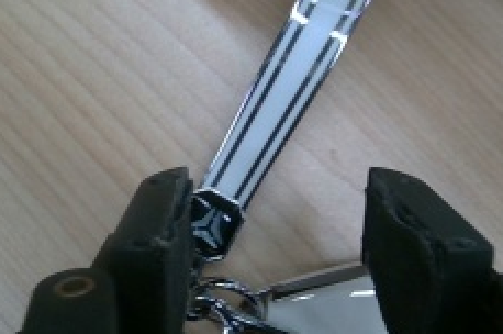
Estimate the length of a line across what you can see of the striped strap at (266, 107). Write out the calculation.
Actual size ≈ 1.5 cm
Opposite edges: (246, 96), (295, 124)
Size in pixels = √((295 − 246)² + (124 − 96)²) = 56 px
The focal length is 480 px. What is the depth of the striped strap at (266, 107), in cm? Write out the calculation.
Depth = focal length × actual size / size in pixels = 480 × 1.5 / 56 = 12.9 cm
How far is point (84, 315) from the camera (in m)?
0.062
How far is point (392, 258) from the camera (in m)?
0.087
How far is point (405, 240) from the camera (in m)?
0.081
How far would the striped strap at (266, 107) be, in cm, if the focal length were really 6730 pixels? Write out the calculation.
Depth = focal length × actual size / size in pixels = 6730 × 1.5 / 56 = 180.3 cm
